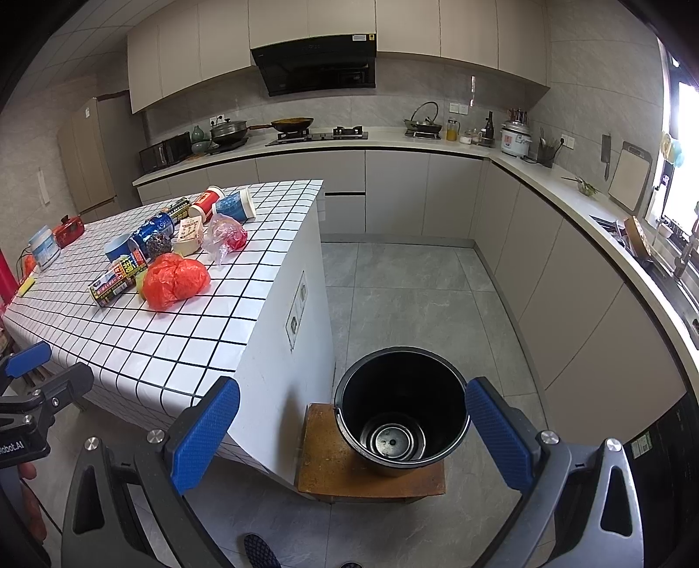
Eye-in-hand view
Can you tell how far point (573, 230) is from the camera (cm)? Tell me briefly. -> Maybe 77.6 centimetres.
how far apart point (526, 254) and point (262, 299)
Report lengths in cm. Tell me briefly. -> It's about 136.2 centimetres.
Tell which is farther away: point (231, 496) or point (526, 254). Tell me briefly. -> Point (526, 254) is deeper.
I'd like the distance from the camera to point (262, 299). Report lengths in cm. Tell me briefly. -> 34.0 centimetres from the camera.
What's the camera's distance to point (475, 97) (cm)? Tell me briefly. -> That's 157.0 centimetres.
